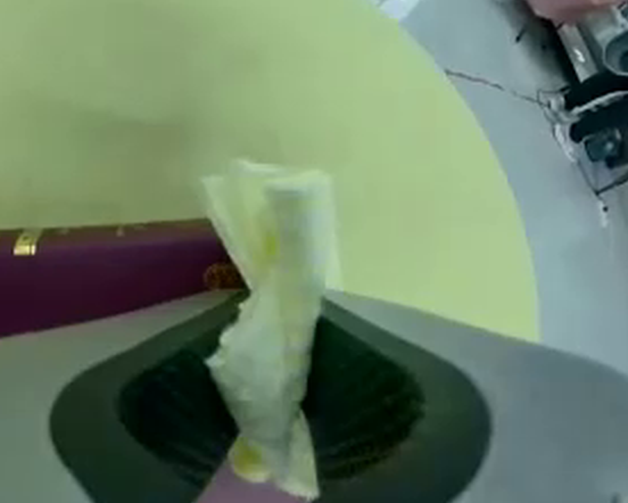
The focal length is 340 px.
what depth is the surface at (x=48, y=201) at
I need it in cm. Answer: Its depth is about 12.6 cm.
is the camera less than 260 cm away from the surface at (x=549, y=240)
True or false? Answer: True.
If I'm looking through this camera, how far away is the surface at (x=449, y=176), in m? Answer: The surface at (x=449, y=176) sits about 0.248 m away.
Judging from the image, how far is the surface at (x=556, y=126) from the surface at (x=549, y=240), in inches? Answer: About 33.9 in apart.
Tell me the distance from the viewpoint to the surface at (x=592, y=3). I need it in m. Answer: 1.538 m.
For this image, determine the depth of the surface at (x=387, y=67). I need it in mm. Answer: Maybe 227 mm.
